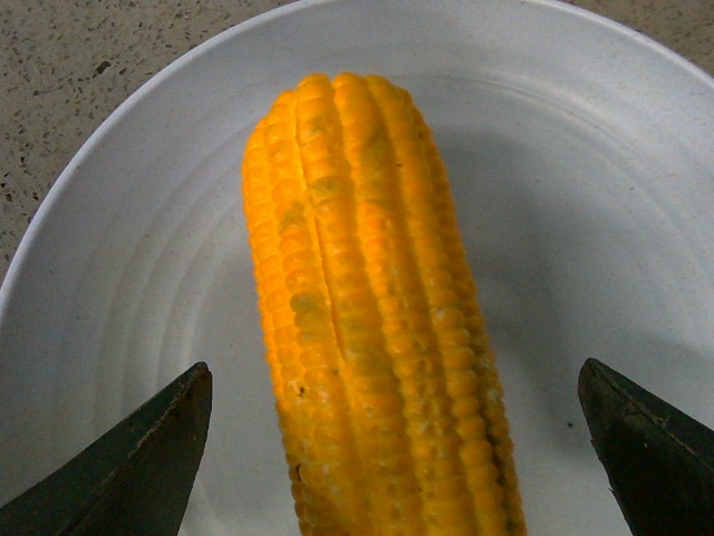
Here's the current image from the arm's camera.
<question>How far away does the point at (x=649, y=427) sit from the point where this was shot? (Unit: inches)</question>
<answer>3.1 inches</answer>
<question>How far back from the lens is the point at (x=537, y=68)? (Unit: inches)</question>
<answer>5.4 inches</answer>
<question>depth check: the point at (x=263, y=163) beyond the point at (x=35, y=208)? (yes/no)</question>
<answer>No</answer>
